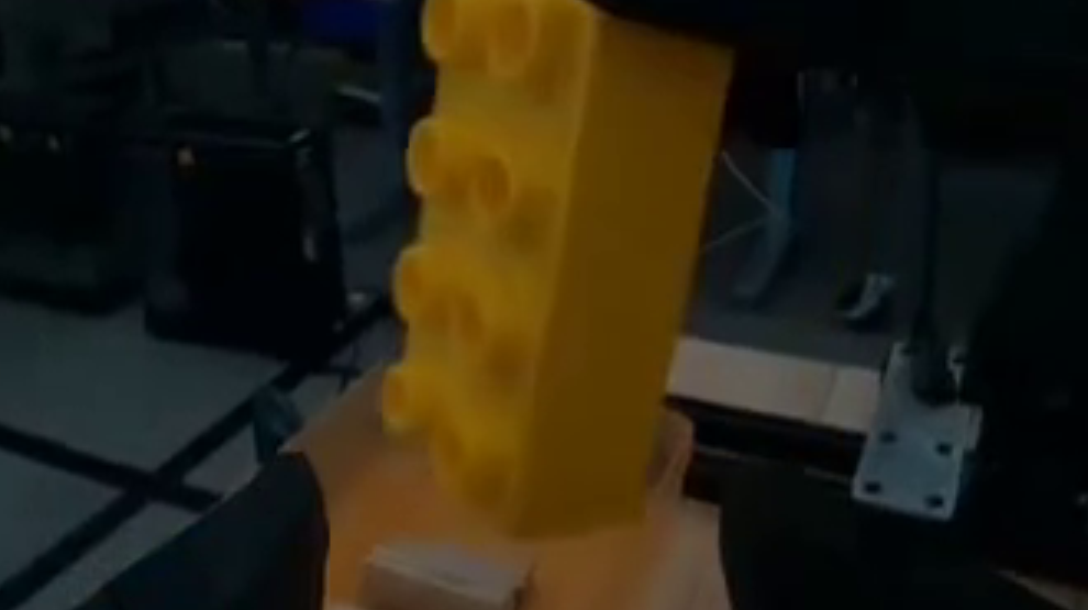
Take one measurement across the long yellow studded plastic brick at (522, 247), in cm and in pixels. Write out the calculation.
Actual size: about 3.3 cm
Edges: (416, 229), (692, 277)
Apparent size = sqrt((692 - 416)^2 + (277 - 229)^2) = 280 px
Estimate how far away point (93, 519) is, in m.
2.018
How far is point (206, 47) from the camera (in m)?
3.554
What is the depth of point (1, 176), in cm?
276.5
